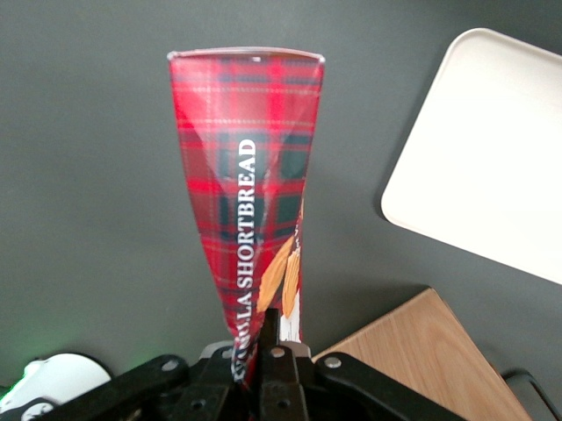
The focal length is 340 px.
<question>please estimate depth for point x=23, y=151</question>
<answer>The camera is 512 mm from point x=23, y=151.</answer>
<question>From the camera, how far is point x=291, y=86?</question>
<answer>Close to 85 mm.</answer>
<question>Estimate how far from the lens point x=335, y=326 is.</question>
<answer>About 553 mm.</answer>
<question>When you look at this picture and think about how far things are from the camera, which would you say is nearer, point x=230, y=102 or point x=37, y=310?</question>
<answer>Point x=230, y=102 is nearer.</answer>
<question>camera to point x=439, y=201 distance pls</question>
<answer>478 mm, roughly.</answer>
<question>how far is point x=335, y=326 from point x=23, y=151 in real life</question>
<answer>About 555 mm, straight-line.</answer>
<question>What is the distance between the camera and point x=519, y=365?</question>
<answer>Approximately 545 mm.</answer>
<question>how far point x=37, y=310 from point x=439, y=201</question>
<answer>690 mm</answer>
